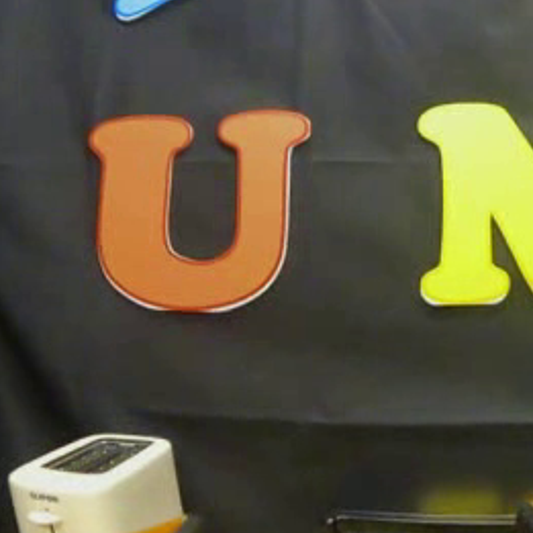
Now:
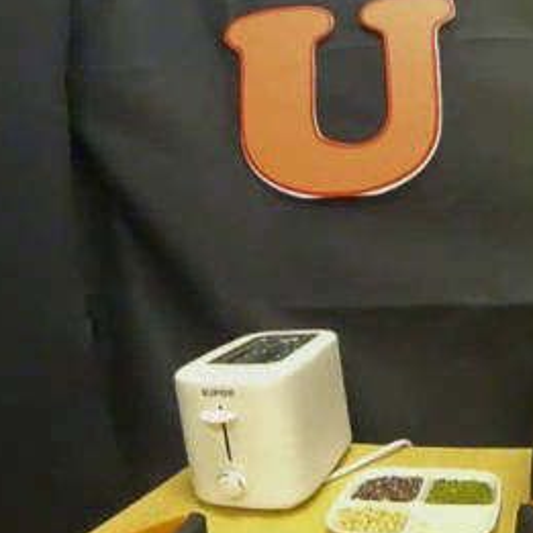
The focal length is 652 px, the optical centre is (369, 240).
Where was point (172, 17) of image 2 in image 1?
[43, 113]
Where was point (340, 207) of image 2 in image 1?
[185, 320]
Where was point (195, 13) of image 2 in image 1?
[64, 111]
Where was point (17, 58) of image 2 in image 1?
out of view
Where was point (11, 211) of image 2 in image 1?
out of view
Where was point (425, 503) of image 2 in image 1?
out of view
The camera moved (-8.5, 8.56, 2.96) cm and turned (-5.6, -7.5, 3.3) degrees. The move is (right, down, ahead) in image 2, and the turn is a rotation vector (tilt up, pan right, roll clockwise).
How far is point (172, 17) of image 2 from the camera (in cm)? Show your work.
In image 1: (43, 113)
Lens distortion: too large to triangulate
Depth by eye ~ 77.8 cm
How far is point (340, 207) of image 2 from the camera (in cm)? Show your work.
In image 1: (185, 320)
Lens distortion: too large to triangulate
Depth by eye ~ 77.1 cm
